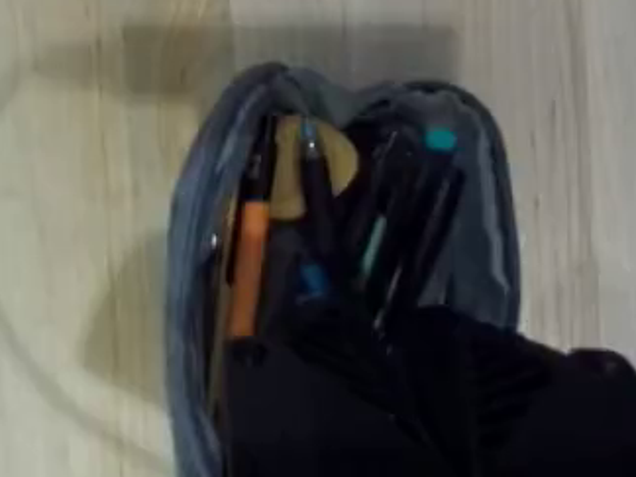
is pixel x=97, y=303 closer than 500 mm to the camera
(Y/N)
Y
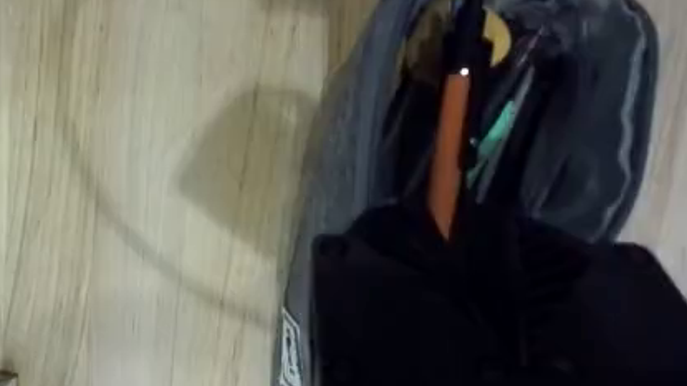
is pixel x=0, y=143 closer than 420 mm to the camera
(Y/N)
Y
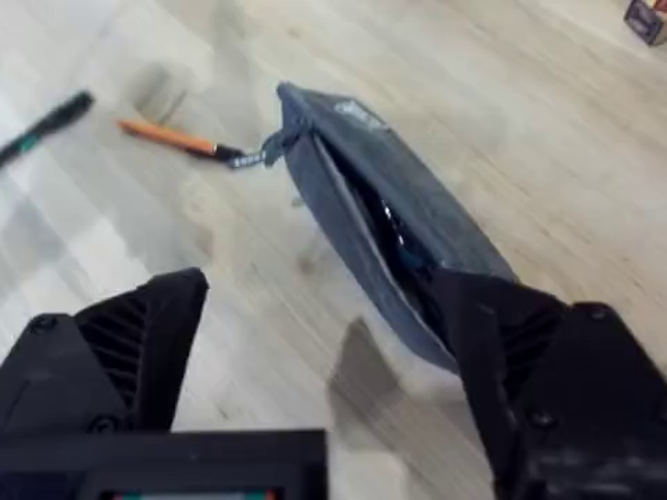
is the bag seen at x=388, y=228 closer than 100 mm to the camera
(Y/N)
N
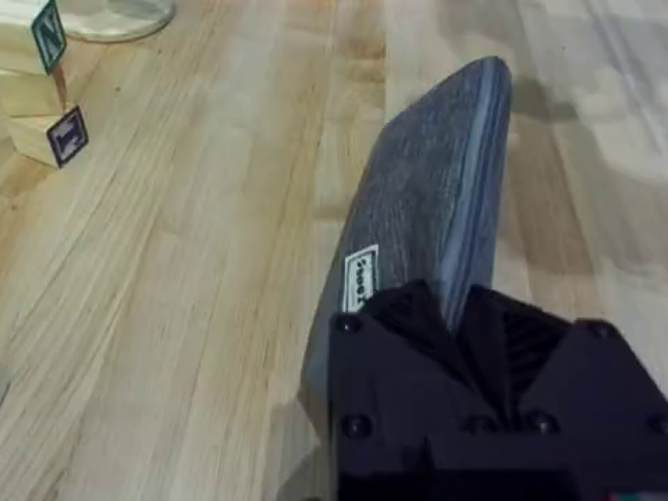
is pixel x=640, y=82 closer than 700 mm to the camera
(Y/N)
Y
